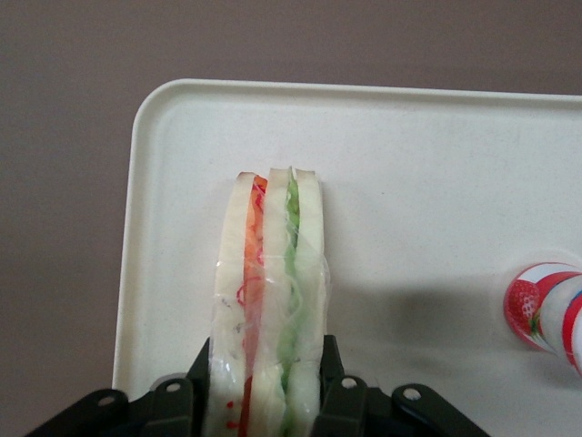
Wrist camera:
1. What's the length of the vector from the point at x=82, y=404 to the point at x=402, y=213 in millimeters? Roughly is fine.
176 mm
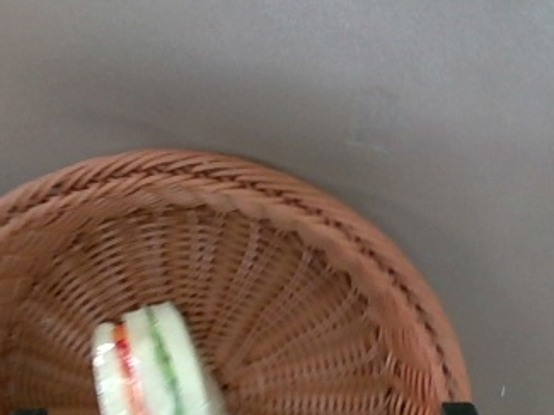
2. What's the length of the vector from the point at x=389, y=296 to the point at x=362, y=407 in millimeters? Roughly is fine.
93 mm
